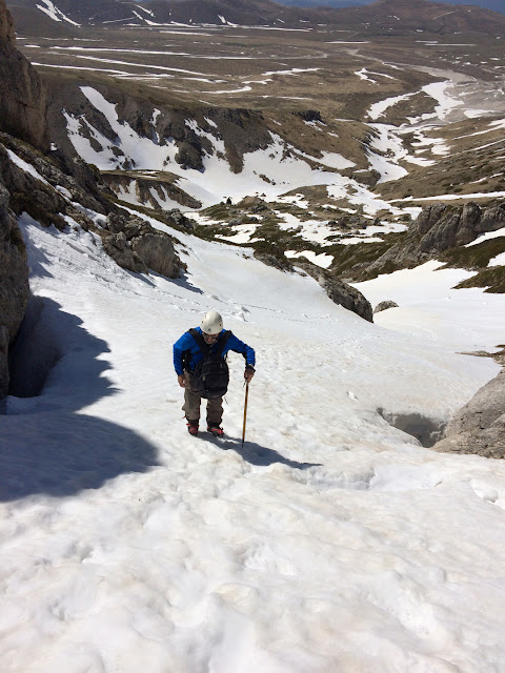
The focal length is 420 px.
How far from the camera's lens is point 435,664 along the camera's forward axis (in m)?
3.38

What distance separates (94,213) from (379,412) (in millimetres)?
27560

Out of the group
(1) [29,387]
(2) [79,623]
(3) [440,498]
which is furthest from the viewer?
(1) [29,387]

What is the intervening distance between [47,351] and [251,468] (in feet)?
30.5

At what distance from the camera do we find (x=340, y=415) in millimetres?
12617

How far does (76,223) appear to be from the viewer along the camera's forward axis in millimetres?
27281

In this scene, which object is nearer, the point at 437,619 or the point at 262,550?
the point at 437,619

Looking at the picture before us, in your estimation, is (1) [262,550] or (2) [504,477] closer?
(1) [262,550]

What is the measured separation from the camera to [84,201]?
33250 millimetres

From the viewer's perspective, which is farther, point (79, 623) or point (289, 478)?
point (289, 478)

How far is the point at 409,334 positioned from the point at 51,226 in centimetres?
2867

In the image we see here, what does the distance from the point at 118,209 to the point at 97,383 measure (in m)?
33.4

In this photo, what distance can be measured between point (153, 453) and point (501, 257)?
64.2 metres

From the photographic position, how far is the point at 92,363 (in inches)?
512

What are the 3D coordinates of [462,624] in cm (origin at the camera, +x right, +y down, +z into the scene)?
(197, 270, 391)

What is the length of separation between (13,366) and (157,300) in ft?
35.6

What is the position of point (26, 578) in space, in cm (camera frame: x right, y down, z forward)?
(-216, 232, 400)

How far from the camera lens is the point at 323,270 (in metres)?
48.1

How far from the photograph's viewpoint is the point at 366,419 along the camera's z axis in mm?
13055

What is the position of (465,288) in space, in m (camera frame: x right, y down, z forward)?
(27.90, -6.27, 54.69)

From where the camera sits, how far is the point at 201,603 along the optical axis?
4000mm

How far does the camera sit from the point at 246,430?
10141mm

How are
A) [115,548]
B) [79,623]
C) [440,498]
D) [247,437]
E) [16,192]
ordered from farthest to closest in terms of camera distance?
[16,192]
[247,437]
[440,498]
[115,548]
[79,623]
